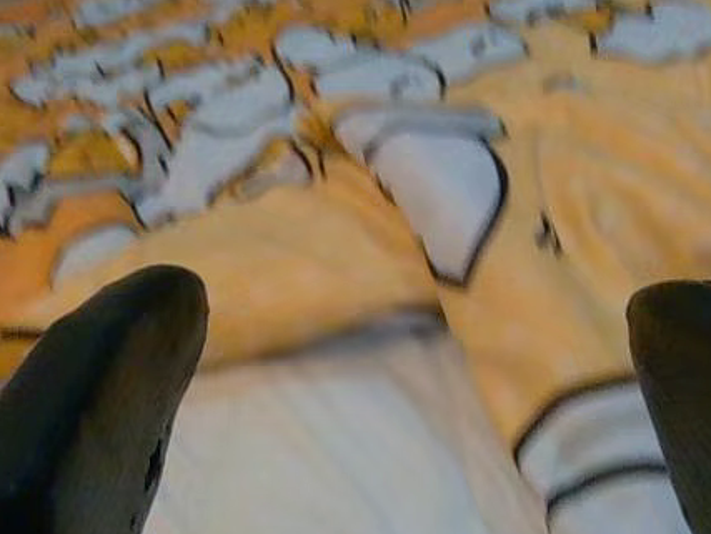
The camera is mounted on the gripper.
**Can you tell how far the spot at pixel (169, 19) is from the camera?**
Judging by eye, the spot at pixel (169, 19) is 35 inches from the camera.

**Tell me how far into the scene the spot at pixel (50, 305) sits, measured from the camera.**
From where the picture was taken, the spot at pixel (50, 305) is about 15 inches away.

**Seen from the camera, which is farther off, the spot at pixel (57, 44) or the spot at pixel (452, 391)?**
Of the spot at pixel (57, 44) and the spot at pixel (452, 391), the more remote from the camera is the spot at pixel (57, 44).

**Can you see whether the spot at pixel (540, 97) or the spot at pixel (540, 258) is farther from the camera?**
Of the spot at pixel (540, 97) and the spot at pixel (540, 258), the more remote from the camera is the spot at pixel (540, 97).

